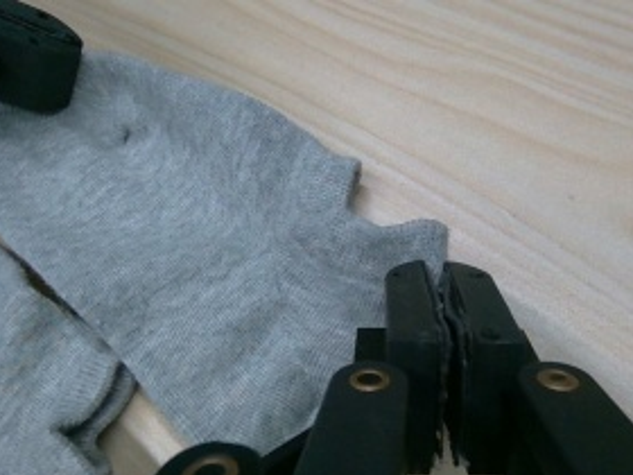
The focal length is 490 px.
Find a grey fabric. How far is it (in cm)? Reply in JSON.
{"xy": [159, 193], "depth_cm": 14.7}
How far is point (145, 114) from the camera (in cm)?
16.0
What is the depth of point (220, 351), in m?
0.11
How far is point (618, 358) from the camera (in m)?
0.11
